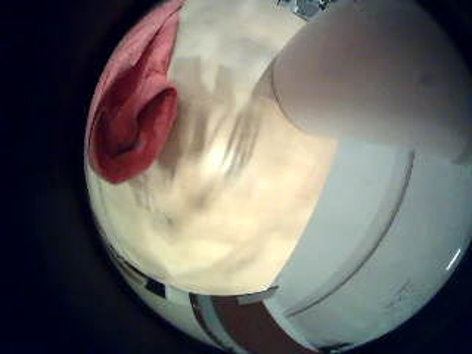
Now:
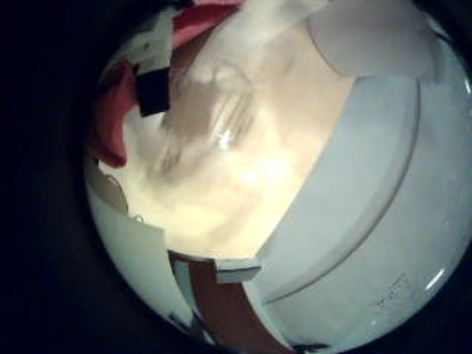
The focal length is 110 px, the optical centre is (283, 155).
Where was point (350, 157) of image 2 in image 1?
[351, 172]
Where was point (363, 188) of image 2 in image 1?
[368, 202]
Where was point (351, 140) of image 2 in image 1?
[350, 155]
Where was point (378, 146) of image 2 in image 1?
[377, 158]
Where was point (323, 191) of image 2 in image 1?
[330, 208]
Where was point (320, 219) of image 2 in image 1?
[332, 235]
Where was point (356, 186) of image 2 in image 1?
[360, 201]
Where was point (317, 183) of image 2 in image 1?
[323, 201]
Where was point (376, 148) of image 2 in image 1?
[376, 160]
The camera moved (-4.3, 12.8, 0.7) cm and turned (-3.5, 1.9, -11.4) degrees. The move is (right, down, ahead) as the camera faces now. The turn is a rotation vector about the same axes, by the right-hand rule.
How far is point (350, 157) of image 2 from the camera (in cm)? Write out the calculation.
Same point in image 1: (351, 172)
Lens distortion: too large to triangulate
Estimated depth: about 58.9 cm
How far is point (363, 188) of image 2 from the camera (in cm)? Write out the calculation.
Same point in image 1: (368, 202)
Lens distortion: too large to triangulate
Estimated depth: about 48.1 cm
